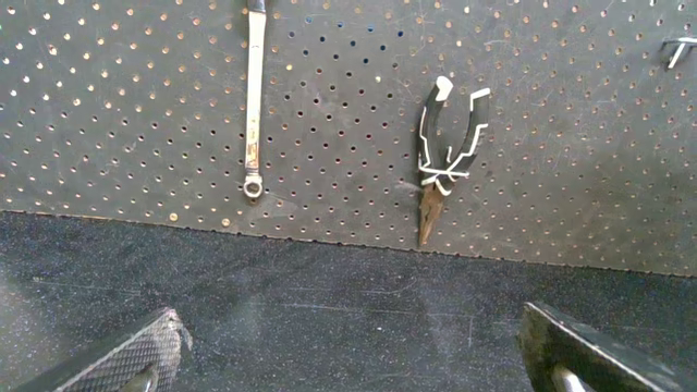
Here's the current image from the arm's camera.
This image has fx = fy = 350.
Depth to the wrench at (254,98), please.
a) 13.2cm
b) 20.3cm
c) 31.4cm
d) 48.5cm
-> c
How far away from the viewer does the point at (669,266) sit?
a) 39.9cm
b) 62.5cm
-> a
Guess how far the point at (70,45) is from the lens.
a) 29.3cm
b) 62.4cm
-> a
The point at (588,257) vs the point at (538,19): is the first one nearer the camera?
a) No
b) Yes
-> a
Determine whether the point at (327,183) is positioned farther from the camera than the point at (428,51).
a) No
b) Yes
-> b
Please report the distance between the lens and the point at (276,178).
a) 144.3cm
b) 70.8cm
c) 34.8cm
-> c
